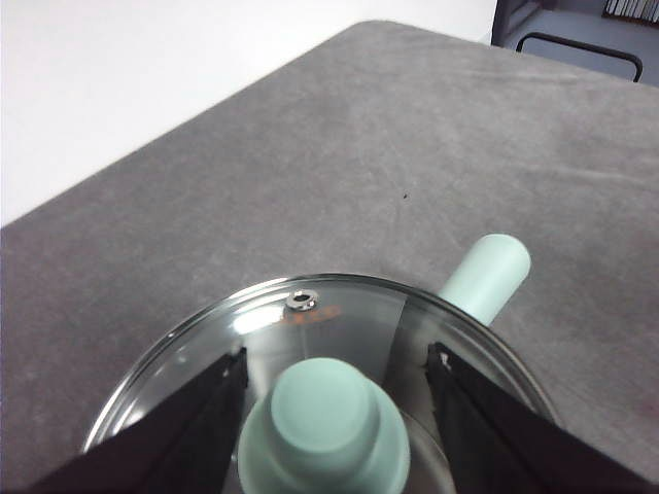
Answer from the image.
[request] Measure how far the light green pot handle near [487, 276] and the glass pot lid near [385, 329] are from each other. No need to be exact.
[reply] Measured point to point, the light green pot handle near [487, 276] and the glass pot lid near [385, 329] are 7 cm apart.
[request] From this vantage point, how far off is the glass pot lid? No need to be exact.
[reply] The glass pot lid sits 21 cm from the camera.
